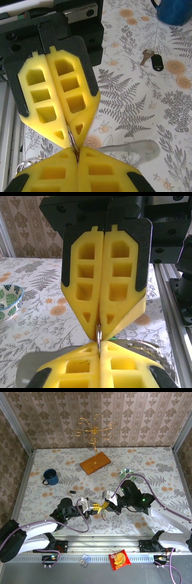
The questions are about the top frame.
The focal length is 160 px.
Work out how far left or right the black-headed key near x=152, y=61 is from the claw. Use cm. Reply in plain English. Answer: The sideways correction needed to align the end effector with the black-headed key near x=152, y=61 is 17.1 cm to the right.
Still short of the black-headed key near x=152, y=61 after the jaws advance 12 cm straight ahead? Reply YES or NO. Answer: YES.
